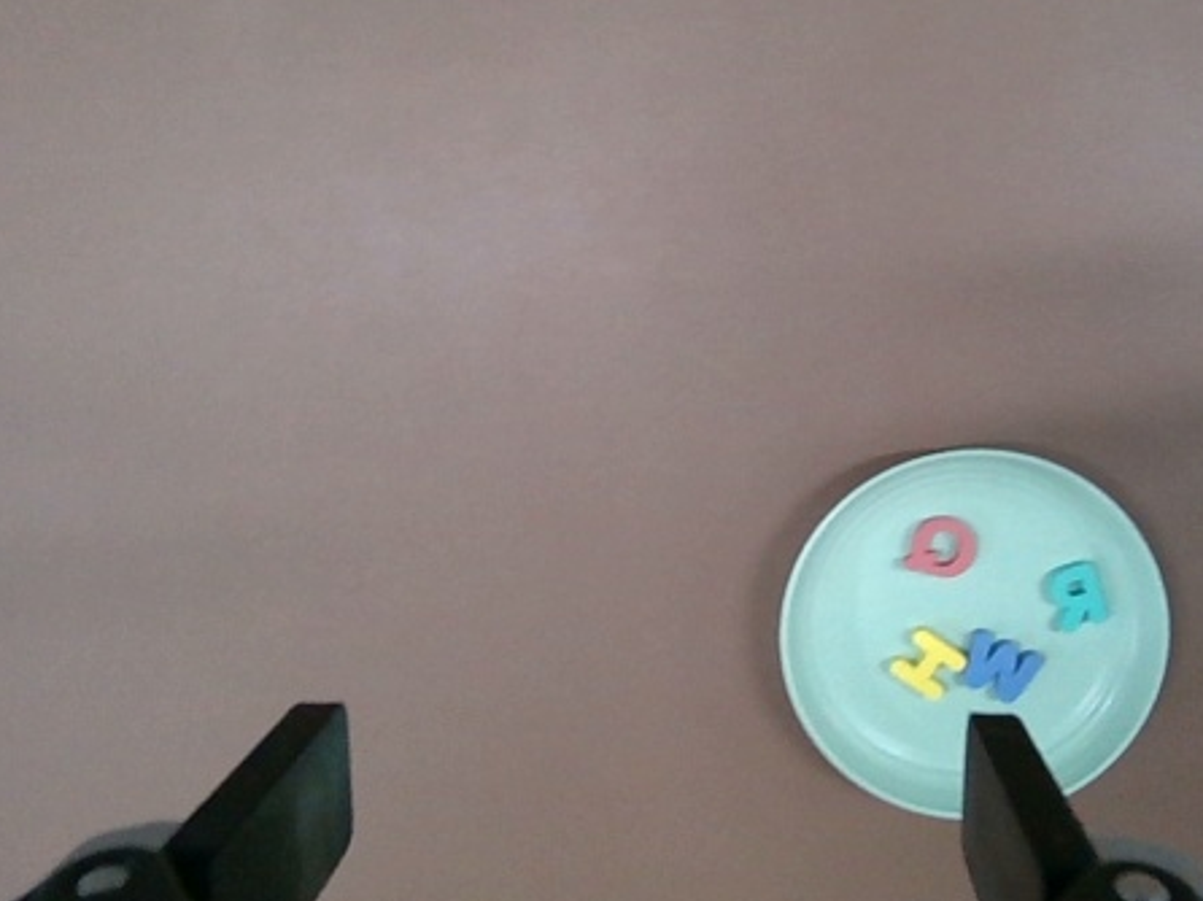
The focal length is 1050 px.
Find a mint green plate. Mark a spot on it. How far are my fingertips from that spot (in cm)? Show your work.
Where the fingertips would meet: at (660, 765), depth ≈ 16.4 cm
Mint green plate: at (1061, 594), depth ≈ 55.2 cm
Forward = object depth - fingertip depth = 55.2 - 16.4 = 38.8 cm
Right of the fingertips ≈ 18.8 cm
Down from the fingertips ≈ 5.6 cm
Distance = sqrt(forward^2 + right^2 + down^2) = sqrt(38.8^2 + 18.8^2 + 5.6^2) = 43.5 cm
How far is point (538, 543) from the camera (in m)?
0.573
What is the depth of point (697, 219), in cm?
54.9
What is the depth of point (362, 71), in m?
0.549
